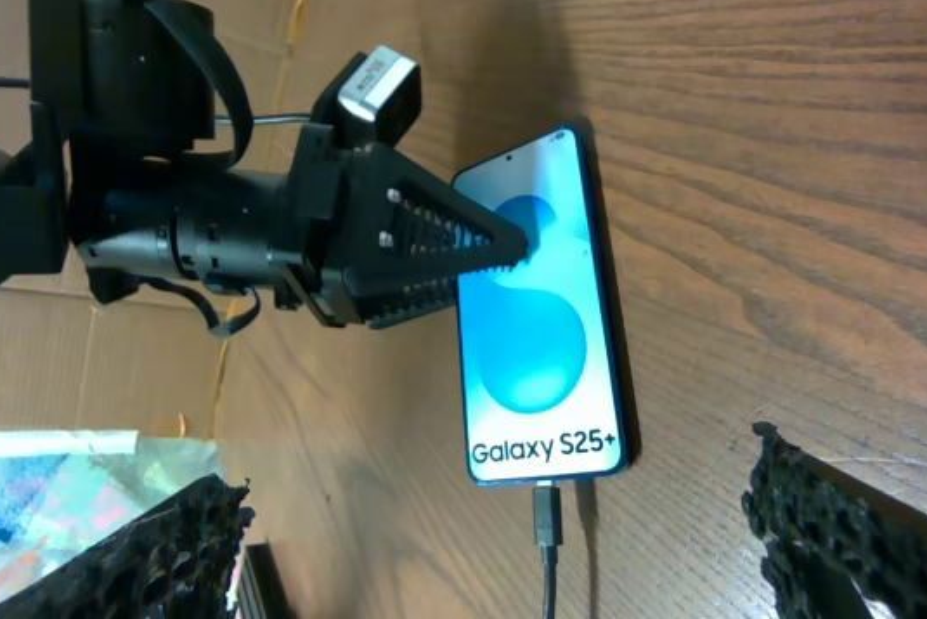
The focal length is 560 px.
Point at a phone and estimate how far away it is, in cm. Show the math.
Location: (539, 384)
Edges: (520, 146), (550, 480)
Size in pixels = sqrt((550 - 520)^2 + (480 - 146)^2) = 335 px
True size: about 15.5 cm
Depth = focal length * true size / size in pixels = 560 * 15.5 / 335 = 25.9 cm
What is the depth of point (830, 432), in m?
0.162
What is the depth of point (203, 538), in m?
0.081
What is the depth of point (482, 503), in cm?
29.2
